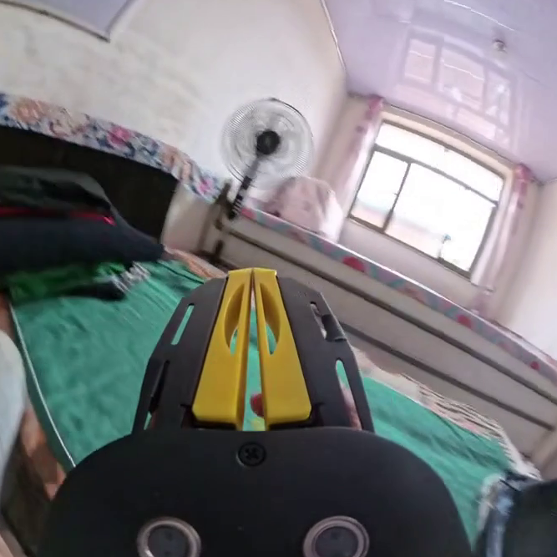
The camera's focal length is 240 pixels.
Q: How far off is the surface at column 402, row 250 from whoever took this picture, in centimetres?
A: ~321.1 cm
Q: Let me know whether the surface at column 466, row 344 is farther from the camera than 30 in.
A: yep
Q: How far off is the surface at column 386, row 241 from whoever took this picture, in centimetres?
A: ~327.8 cm
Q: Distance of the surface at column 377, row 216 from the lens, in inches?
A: ~133.7 in
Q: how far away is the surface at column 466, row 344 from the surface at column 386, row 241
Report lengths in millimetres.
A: ~2191 mm
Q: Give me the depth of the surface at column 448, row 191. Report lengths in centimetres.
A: ~296.5 cm
